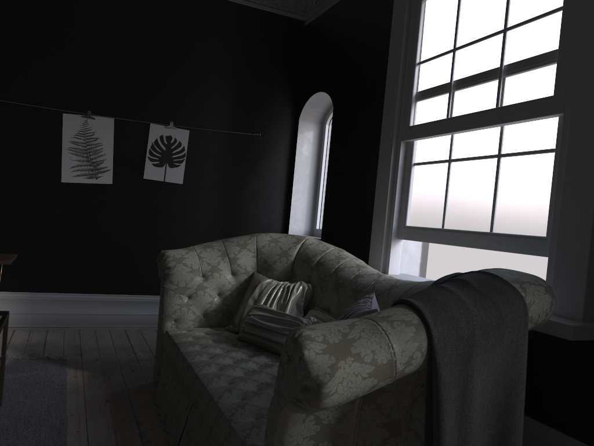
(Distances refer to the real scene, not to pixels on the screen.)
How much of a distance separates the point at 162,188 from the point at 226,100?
1.18 metres

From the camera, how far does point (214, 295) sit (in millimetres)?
3711

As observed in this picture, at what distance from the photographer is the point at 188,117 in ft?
17.8

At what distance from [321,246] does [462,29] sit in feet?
5.64

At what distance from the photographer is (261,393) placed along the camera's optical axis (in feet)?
7.64

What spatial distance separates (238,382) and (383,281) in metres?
1.09

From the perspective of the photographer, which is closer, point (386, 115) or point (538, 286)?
point (538, 286)

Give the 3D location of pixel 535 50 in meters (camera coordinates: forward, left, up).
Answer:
(2.76, -1.28, 0.98)

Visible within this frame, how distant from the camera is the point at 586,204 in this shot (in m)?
2.36

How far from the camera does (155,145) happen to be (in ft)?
17.3

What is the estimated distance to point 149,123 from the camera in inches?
207

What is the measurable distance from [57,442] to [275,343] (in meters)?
1.24

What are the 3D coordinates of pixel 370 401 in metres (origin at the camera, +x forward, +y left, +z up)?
(1.62, -0.23, -0.53)

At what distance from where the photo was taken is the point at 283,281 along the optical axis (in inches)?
148

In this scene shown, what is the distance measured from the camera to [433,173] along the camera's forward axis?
355cm

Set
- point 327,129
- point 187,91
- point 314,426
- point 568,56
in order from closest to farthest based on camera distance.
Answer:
1. point 314,426
2. point 568,56
3. point 187,91
4. point 327,129

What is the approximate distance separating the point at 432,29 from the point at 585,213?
1.85 metres

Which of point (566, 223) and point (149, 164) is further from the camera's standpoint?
point (149, 164)

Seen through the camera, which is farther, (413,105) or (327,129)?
(327,129)

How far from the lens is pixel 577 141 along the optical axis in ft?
7.97

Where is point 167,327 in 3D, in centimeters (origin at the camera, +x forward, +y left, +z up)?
(358, 90, -65)

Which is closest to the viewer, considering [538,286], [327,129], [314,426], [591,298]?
[314,426]

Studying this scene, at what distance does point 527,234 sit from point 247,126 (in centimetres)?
360
